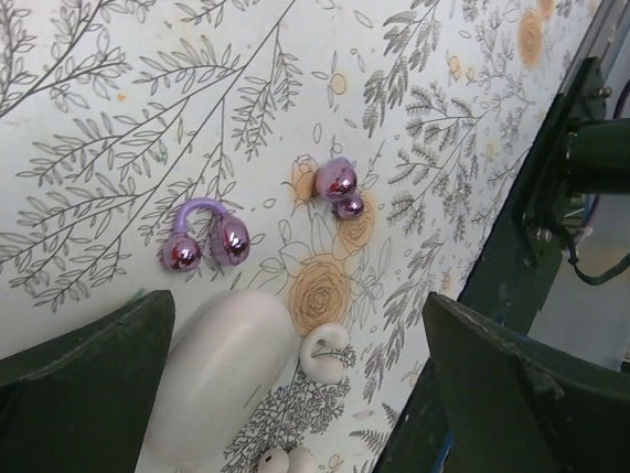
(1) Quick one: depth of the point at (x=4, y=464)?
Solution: about 6.4cm
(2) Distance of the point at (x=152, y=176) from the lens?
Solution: about 14.3cm
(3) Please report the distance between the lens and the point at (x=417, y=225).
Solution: about 25.1cm
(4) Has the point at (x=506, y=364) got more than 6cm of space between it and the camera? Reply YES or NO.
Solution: YES
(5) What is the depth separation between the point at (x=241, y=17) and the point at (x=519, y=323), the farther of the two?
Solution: about 20.9cm
